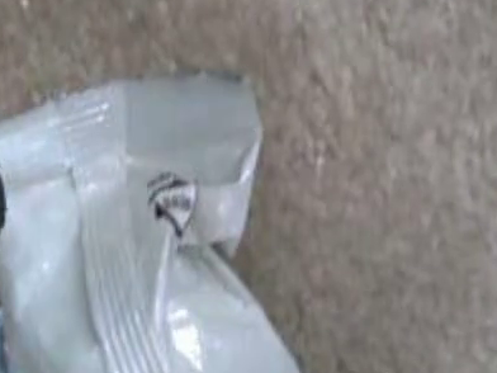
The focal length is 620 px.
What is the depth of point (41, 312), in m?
0.124
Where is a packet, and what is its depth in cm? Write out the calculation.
Location: (155, 360)
Opposite edges: (19, 367), (261, 312)
Size in the image = √((261 - 19)² + (367 - 312)²) = 248 px
Physical size ≈ 5.1 cm
Distance = focal length × physical size / size in the image = 620 × 5.1 / 248 = 12.8 cm
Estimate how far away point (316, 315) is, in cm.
15.1
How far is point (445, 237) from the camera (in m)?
0.161
